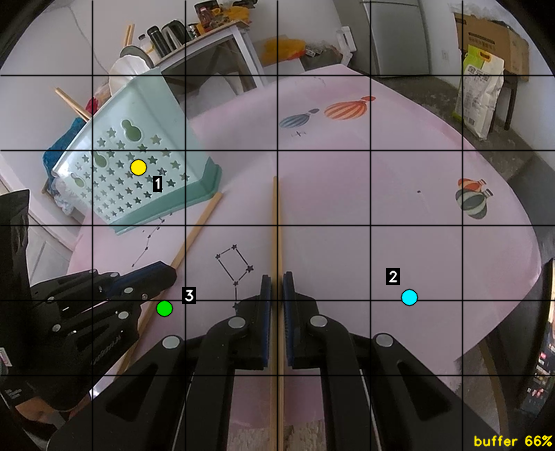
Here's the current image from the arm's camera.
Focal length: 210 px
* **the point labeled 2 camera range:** 3.9 inches.
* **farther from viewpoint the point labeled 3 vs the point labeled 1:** The point labeled 1.
